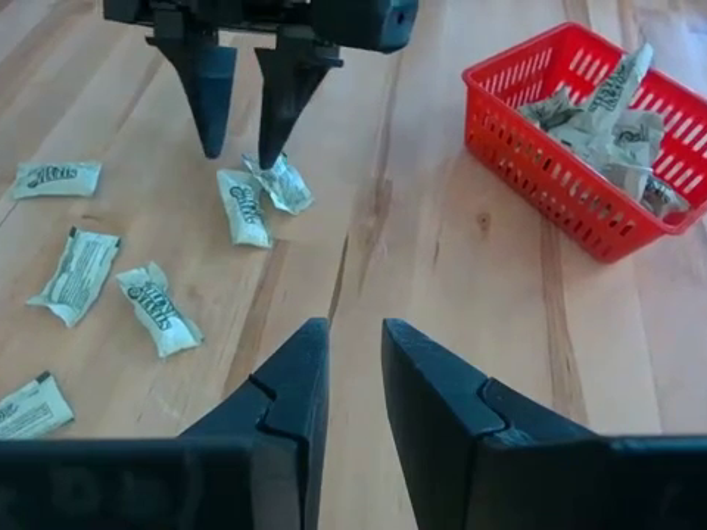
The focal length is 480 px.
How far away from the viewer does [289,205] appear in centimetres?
30.1

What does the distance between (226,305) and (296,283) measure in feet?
0.136

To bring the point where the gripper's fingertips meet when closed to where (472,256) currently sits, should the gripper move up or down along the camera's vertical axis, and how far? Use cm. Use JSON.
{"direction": "up", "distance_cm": 2.3}

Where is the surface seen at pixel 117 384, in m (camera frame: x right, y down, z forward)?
(-0.119, 0.060, 0.232)

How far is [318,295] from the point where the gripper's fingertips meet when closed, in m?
0.163

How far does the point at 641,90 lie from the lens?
32.4 cm

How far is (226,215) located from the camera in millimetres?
295

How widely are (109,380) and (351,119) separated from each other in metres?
0.237

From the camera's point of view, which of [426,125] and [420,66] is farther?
[420,66]

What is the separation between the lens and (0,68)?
0.353 meters

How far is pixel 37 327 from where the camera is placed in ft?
0.799

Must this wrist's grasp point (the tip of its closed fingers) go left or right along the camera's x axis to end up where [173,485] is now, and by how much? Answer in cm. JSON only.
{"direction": "left", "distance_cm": 1.6}

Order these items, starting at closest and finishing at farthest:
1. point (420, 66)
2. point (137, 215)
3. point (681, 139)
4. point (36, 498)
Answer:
point (36, 498), point (137, 215), point (681, 139), point (420, 66)

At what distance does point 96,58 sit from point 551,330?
0.387 m

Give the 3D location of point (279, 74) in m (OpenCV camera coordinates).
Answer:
(-0.040, -0.103, 0.255)

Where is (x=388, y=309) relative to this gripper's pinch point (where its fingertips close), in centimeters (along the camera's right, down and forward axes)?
(1.6, 0.7, 16.1)

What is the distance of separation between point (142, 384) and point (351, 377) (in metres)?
0.106

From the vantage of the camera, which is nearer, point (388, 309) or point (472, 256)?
point (388, 309)

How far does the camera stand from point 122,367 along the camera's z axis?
0.778 ft

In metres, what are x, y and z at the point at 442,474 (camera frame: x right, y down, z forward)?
(0.013, 0.030, 0.070)

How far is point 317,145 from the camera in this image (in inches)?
13.20

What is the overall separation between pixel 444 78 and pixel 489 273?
18.3 centimetres

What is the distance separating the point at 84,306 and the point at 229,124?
0.163 metres

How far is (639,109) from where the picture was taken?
1.068 ft

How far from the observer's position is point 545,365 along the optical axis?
26.1 centimetres

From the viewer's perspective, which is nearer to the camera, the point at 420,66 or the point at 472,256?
the point at 472,256

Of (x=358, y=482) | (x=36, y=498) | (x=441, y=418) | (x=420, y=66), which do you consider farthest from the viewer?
(x=420, y=66)
